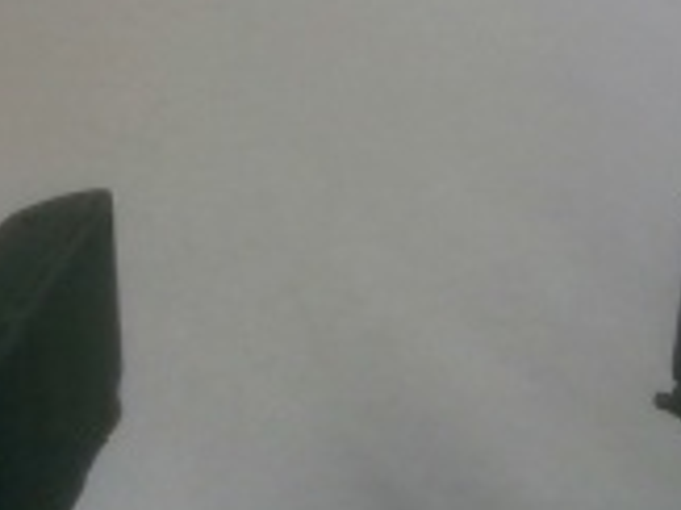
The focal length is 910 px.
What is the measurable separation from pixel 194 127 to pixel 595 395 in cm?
11.3

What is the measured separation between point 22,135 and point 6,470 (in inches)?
6.83

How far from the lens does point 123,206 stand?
0.21 metres

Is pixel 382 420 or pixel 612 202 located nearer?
pixel 382 420

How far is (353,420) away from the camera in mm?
179

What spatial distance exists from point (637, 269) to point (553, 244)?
0.02 meters

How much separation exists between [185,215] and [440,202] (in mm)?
59

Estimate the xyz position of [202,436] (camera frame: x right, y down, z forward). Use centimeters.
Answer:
(-2.7, 3.5, 17.9)

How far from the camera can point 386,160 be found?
21.6 cm

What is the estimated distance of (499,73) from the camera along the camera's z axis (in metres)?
0.23

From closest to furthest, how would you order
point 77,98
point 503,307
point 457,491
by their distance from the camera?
point 457,491 < point 503,307 < point 77,98

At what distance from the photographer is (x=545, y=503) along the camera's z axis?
0.17 metres

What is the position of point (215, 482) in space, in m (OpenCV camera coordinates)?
(-0.024, 0.042, 0.173)

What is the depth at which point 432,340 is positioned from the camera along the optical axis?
0.19 meters

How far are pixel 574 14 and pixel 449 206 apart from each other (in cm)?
7.3

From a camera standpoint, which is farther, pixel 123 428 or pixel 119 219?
pixel 119 219

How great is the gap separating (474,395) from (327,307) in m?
0.04

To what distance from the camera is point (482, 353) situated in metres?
0.19

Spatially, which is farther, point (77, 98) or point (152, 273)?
point (77, 98)

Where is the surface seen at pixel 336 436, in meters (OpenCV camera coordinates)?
(-0.001, 0.035, 0.178)

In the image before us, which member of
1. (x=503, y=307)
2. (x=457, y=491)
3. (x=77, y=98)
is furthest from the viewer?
(x=77, y=98)

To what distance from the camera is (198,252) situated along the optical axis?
20.3 cm

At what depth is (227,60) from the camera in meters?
0.24
